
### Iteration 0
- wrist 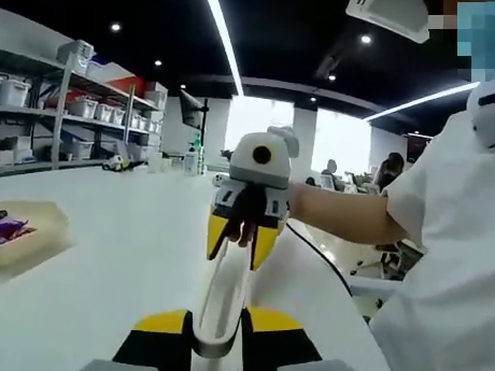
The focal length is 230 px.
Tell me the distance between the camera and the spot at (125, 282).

roughly 18cm

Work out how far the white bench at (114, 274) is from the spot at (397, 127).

roughly 714cm

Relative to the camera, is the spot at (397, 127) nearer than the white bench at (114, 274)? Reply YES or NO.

NO


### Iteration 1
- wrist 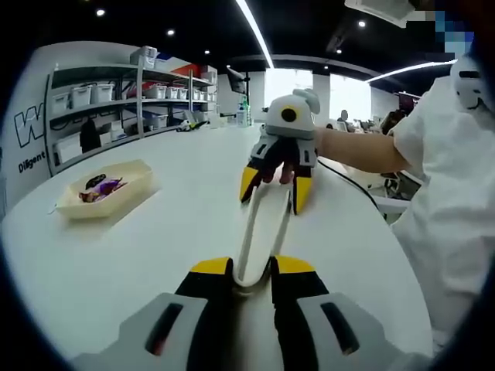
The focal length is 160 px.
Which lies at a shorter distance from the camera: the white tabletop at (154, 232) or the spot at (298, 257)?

the spot at (298, 257)

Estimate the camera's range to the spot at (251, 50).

roughly 339cm

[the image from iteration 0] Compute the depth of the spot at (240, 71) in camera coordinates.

roughly 448cm


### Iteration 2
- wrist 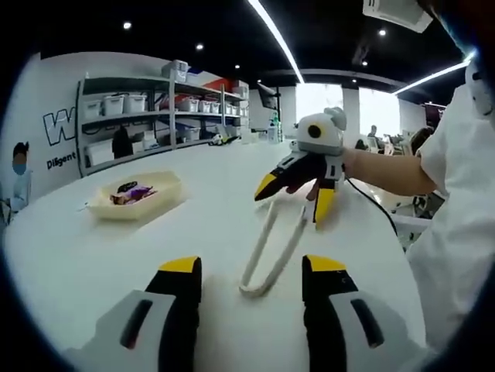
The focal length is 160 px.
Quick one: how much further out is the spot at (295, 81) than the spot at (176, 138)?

roughly 201cm

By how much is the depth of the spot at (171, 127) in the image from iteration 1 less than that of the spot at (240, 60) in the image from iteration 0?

133cm

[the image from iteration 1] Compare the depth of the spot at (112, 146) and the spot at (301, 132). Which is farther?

the spot at (112, 146)

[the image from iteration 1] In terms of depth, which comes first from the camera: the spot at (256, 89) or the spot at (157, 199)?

the spot at (157, 199)

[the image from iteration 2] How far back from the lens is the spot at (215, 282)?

roughly 12cm

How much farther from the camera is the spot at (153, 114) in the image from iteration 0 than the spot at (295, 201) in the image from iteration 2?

406cm

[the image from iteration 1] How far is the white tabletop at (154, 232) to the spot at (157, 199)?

roughly 8cm

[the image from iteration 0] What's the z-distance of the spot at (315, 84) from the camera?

roughly 457cm

